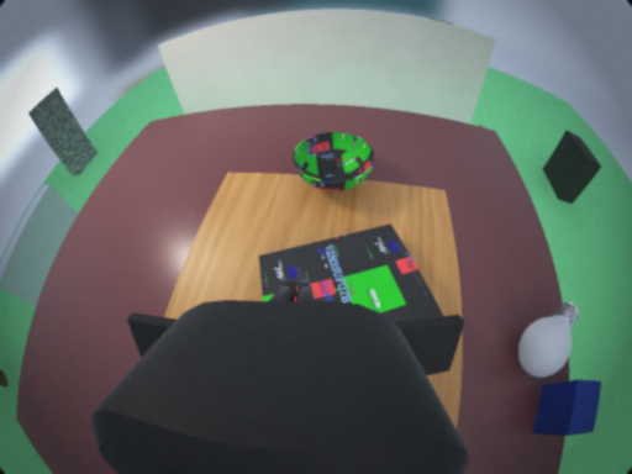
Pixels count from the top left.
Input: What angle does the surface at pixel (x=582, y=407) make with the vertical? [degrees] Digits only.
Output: 90
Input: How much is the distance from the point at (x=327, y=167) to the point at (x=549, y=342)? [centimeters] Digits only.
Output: 29.3
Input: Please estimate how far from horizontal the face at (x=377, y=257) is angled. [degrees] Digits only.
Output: 11
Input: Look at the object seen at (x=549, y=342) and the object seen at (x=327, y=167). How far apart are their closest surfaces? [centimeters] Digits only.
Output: 21.5
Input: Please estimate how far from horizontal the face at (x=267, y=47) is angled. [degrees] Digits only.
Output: 90
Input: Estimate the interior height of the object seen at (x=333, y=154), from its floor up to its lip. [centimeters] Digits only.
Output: 3.4
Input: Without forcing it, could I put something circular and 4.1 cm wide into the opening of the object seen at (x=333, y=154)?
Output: Yes.
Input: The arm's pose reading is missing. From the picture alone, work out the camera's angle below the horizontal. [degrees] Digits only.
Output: 57
